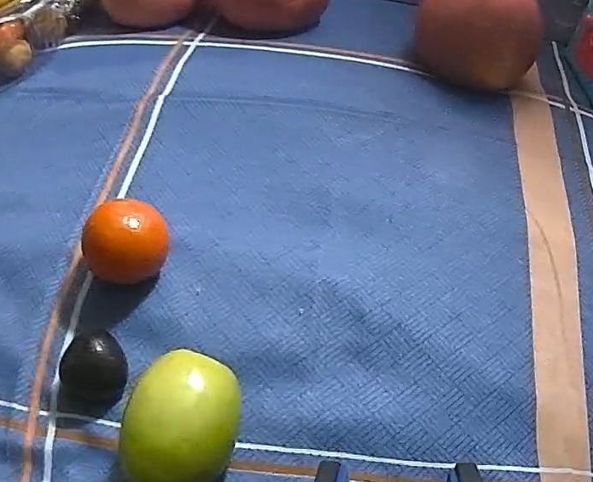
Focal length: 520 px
Give the 3D distance separating the surface at 65,13 and the surface at 266,50.
A) 6 cm
B) 14 cm
B
Give the 3D distance separating the surface at 180,154 and the surface at 297,222.
A) 4 cm
B) 2 cm
C) 7 cm
C
Give the 3D distance separating the surface at 84,32 and the surface at 569,146.
A) 15 cm
B) 68 cm
C) 32 cm
C
The surface at 65,13 — depth?
A) 29 cm
B) 46 cm
A
When you look at this photo, can you tell me which of the two, the surface at 358,240 or the surface at 266,50, is positioned farther away from the camera that took it?
A) the surface at 266,50
B) the surface at 358,240
A
Please identify which of the surface at 569,146 and the surface at 84,32 is nearest the camera.
A) the surface at 84,32
B) the surface at 569,146
B
